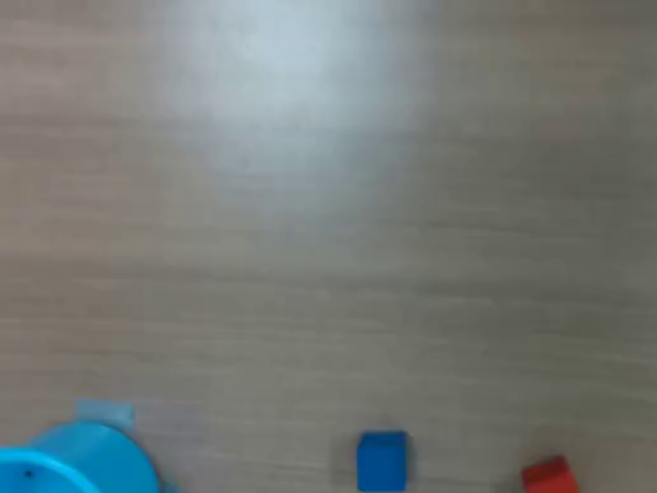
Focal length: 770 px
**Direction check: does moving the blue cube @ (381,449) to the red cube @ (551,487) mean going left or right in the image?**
right

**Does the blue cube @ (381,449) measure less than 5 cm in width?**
Yes

